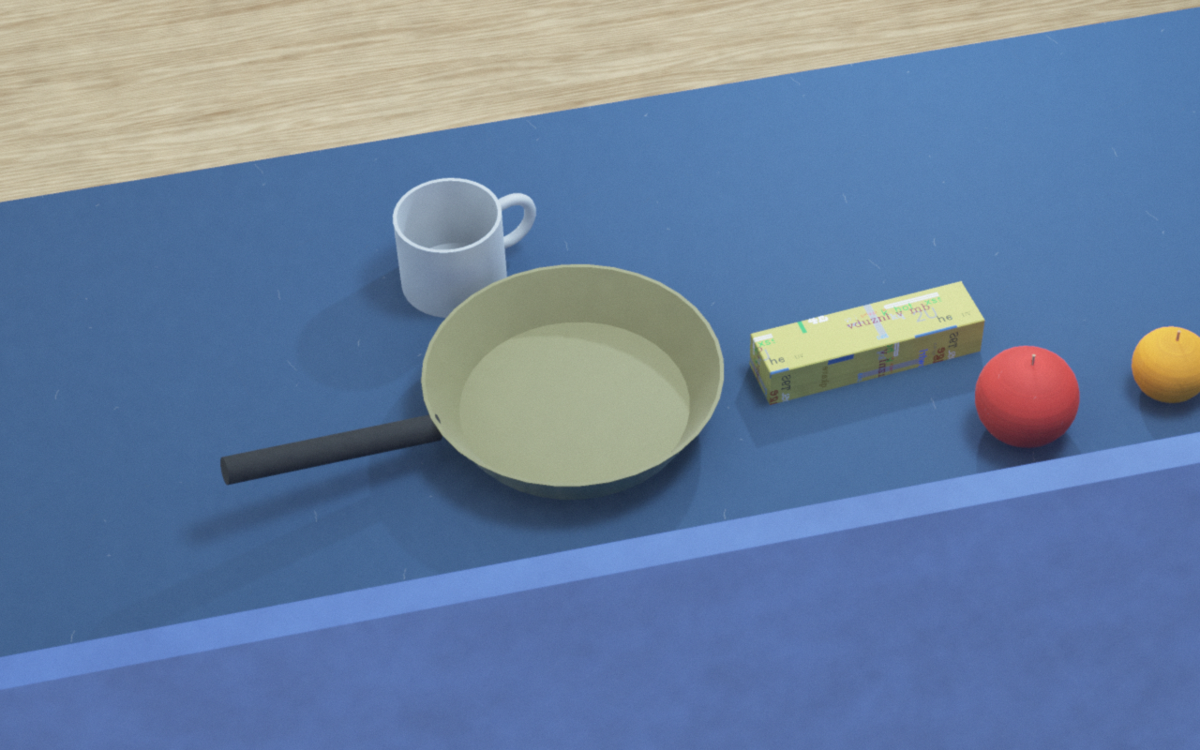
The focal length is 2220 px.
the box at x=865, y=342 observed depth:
1.78 metres
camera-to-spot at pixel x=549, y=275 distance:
1.84 metres
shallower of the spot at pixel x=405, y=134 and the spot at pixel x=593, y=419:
the spot at pixel x=593, y=419
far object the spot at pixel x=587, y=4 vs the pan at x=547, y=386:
the spot at pixel x=587, y=4
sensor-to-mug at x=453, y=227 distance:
1.91 metres
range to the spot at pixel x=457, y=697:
1.19 metres
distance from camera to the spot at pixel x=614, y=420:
1.78 metres
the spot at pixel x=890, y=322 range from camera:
1.80 metres
